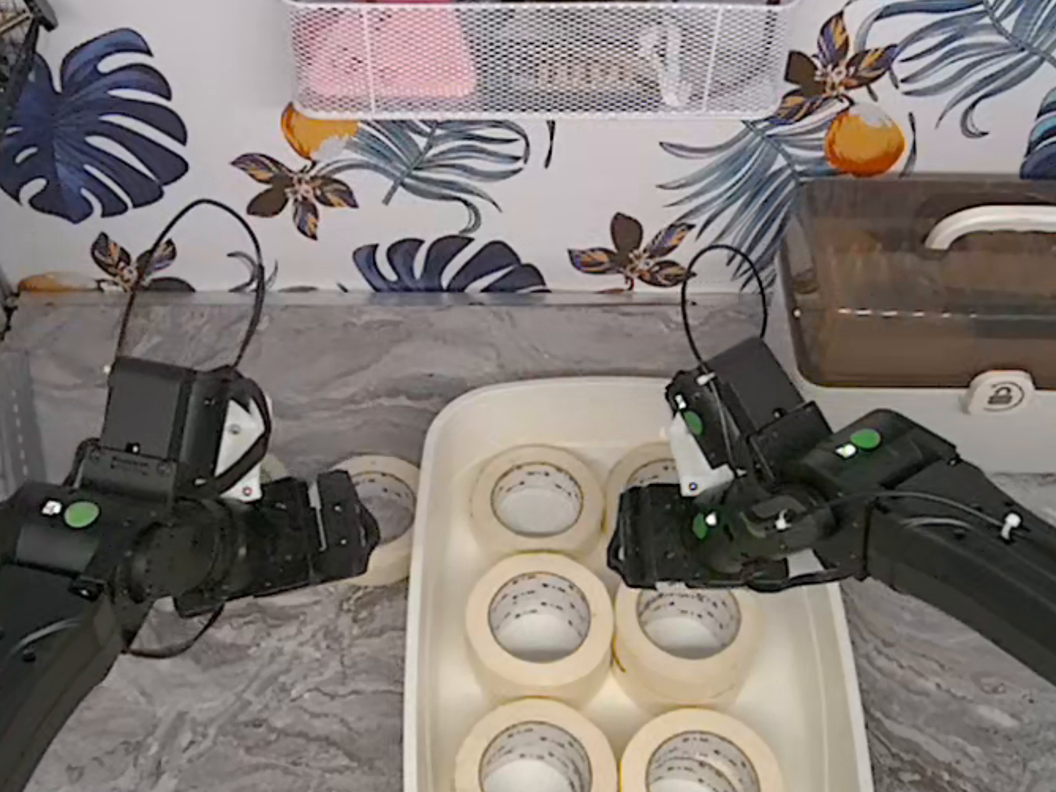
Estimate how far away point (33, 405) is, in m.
1.150
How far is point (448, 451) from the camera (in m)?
1.017
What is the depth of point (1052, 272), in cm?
96.7
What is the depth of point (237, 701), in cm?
95.3
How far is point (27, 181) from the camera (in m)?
1.156
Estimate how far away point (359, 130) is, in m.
1.119
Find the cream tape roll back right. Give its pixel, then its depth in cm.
(541, 500), 106.6 cm
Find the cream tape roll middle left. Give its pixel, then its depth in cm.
(538, 626), 98.6 cm
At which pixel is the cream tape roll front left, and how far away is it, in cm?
(536, 783), 90.7 cm
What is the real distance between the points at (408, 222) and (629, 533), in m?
0.523
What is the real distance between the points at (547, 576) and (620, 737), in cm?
14.8
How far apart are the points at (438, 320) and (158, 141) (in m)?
0.324
